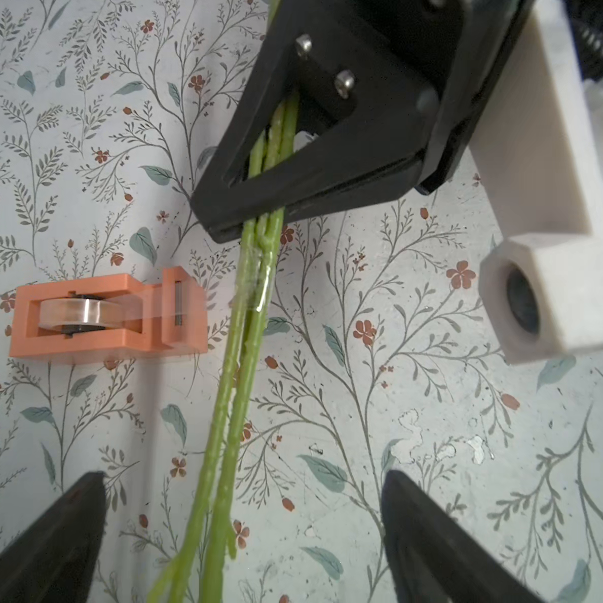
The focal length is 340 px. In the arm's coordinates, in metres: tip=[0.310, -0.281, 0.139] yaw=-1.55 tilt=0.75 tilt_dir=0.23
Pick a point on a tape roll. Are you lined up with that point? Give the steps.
Tape roll: pixel (65, 314)
Going straight down, the gripper lands at: (293, 434)
Error right in the image ≈ -0.124 m
Error up in the image ≈ 0.066 m
Image right, in the arm's axes = (cos(yaw), sin(yaw)) = (cos(-1.55), sin(-1.55)) = (0.021, -1.000)
Image up, in the arm's axes = (-sin(yaw), cos(yaw)) = (1.000, 0.021)
Move = error right × image right + error up × image up = -0.124 × (0.021, -1.000) + 0.066 × (1.000, 0.021) = (0.063, 0.125) m
Goal = tip + move = (0.310, -0.281) + (0.063, 0.125) = (0.373, -0.156) m
Length of the move = √(0.063² + 0.125²) = 0.140 m
Lined up (within 0.02 m)? 0.140 ≥ 0.02, so no
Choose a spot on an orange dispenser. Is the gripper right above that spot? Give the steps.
Orange dispenser: pixel (162, 327)
Going straight down, the gripper lands at: (293, 434)
Error right in the image ≈ -0.071 m
Error up in the image ≈ 0.059 m
Image right, in the arm's axes = (cos(yaw), sin(yaw)) = (cos(-1.55), sin(-1.55)) = (0.021, -1.000)
Image up, in the arm's axes = (-sin(yaw), cos(yaw)) = (1.000, 0.021)
Move = error right × image right + error up × image up = -0.071 × (0.021, -1.000) + 0.059 × (1.000, 0.021) = (0.058, 0.072) m
Goal = tip + move = (0.310, -0.281) + (0.058, 0.072) = (0.368, -0.209) m
Length of the move = √(0.058² + 0.072²) = 0.092 m
Lined up (within 0.02 m)? 0.092 ≥ 0.02, so no
